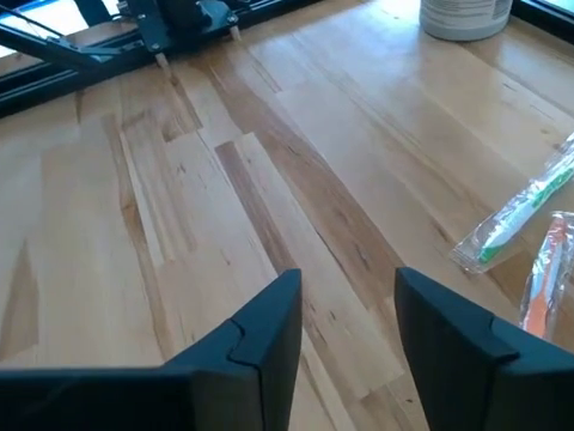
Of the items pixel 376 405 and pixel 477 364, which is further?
pixel 376 405

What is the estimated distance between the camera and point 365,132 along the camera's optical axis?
380 millimetres

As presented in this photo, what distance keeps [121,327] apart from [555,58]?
0.498 m

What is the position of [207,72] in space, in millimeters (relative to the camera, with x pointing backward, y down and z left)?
(-501, -182, 100)

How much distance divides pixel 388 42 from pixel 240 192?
0.280 meters

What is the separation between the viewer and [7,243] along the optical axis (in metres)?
0.375

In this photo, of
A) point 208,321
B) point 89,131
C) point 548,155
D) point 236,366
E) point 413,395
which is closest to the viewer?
point 236,366

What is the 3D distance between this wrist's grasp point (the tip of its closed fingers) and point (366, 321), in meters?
0.168

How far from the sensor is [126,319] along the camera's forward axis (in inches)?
11.88

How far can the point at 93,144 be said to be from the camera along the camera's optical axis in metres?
0.449

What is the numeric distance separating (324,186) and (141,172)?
0.623ft

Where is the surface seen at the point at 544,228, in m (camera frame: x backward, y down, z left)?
(-0.278, 0.010, -0.196)

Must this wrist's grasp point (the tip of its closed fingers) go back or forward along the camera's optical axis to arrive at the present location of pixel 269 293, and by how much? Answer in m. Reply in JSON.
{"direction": "back", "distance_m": 0.021}

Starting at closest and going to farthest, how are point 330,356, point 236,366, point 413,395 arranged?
point 236,366 → point 413,395 → point 330,356

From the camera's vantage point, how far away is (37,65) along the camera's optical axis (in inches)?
21.63

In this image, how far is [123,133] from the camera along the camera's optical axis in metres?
0.452

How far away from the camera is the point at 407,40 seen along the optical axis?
1.538ft

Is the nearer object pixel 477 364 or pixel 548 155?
pixel 477 364

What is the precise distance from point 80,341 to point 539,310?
326 mm

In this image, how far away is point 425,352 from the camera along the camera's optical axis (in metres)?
0.082

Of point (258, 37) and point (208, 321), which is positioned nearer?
point (208, 321)

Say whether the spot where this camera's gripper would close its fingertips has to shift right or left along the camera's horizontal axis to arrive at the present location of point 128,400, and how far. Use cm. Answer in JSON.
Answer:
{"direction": "left", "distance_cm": 3.3}

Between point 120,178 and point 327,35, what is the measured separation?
0.316 metres

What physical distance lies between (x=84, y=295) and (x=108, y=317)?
0.035 meters

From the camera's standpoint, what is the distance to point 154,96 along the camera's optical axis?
488 millimetres

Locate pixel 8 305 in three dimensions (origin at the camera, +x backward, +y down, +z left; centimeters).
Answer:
(-33.1, 7.4, 22.6)

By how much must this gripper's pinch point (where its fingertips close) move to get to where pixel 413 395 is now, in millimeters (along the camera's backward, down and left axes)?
(-121, 91, -58)
